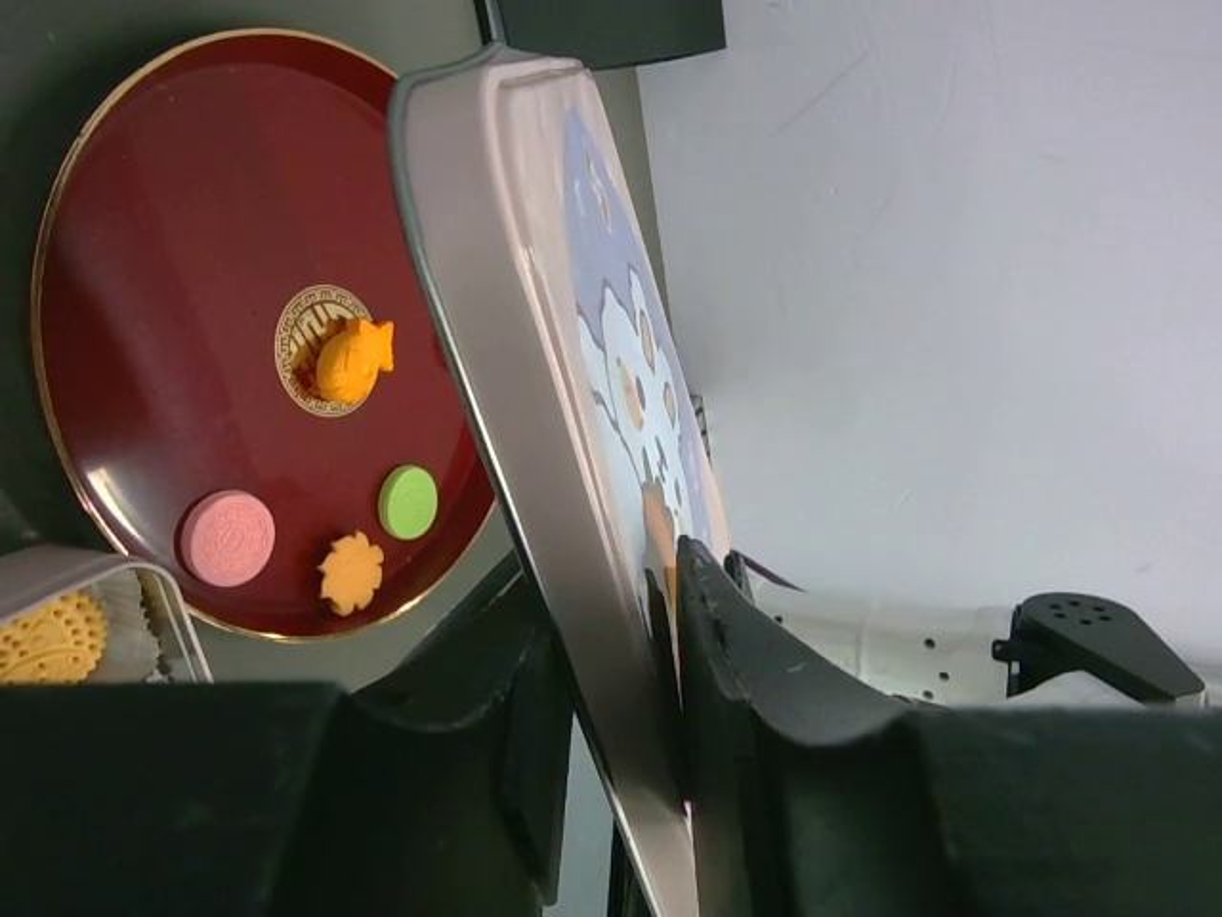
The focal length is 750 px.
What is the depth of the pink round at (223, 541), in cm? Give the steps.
Real size ~ 4.3 cm
Edge pixels: (193, 572), (262, 503)
Apparent size = sqrt((262 - 193)**2 + (572 - 503)**2) = 98 px
Depth = focal length * real size / apparent size = 750 * 4.3 / 98 = 32.9 cm
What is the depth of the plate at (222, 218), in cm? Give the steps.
Real size ~ 27.0 cm
Edge pixels: (173, 50), (311, 636)
Apparent size = sqrt((311 - 173)**2 + (636 - 50)**2) = 602 px
Depth = focal length * real size / apparent size = 750 * 27.0 / 602 = 33.6 cm
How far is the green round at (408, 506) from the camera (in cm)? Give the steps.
Real size ~ 4.4 cm
Edge pixels: (408, 467), (408, 539)
Apparent size = 539 - 467 = 72 px
Depth = focal length * real size / apparent size = 750 * 4.4 / 72 = 45.8 cm
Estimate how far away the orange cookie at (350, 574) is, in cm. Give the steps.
Real size ~ 4.0 cm
Edge pixels: (331, 608), (369, 542)
Apparent size = sqrt((369 - 331)**2 + (608 - 542)**2) = 76 px
Depth = focal length * real size / apparent size = 750 * 4.0 / 76 = 39.5 cm
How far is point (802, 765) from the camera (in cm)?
4.5
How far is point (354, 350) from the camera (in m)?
0.393
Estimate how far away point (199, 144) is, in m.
0.328
